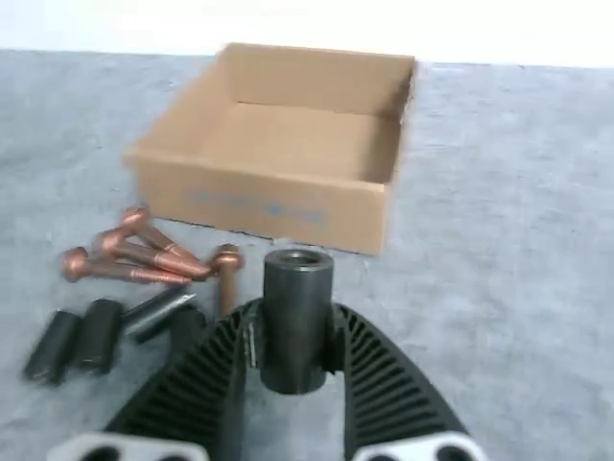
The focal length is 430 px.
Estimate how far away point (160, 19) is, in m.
0.428
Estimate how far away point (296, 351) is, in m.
0.117
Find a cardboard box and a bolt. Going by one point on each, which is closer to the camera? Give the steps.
Cardboard box: pixel (278, 144), depth ≈ 32.9 cm
Bolt: pixel (135, 218), depth ≈ 26.5 cm
Depths: 26.5 < 32.9
Closer: bolt
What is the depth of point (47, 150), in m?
0.339
